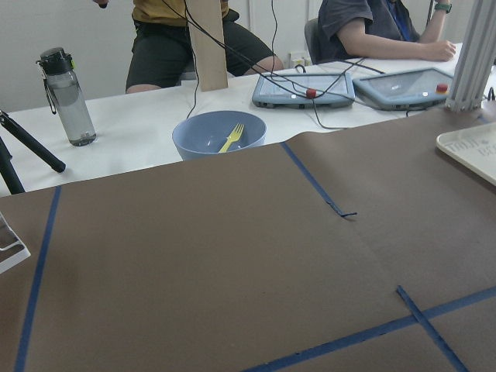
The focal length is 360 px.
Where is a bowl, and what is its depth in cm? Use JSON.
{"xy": [198, 137], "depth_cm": 79.2}
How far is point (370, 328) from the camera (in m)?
0.364
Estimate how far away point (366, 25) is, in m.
1.429
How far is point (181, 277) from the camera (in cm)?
43.1
